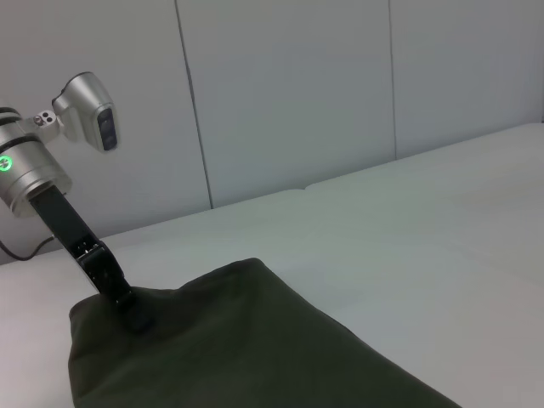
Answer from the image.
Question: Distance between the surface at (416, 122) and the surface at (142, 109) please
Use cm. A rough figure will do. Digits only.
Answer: 53

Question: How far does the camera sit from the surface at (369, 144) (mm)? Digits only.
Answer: 981

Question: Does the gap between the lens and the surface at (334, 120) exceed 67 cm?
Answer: yes

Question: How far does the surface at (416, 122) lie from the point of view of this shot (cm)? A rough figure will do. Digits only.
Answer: 102

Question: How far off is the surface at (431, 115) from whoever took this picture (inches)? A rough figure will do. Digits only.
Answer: 40

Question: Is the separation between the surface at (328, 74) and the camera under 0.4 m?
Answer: no

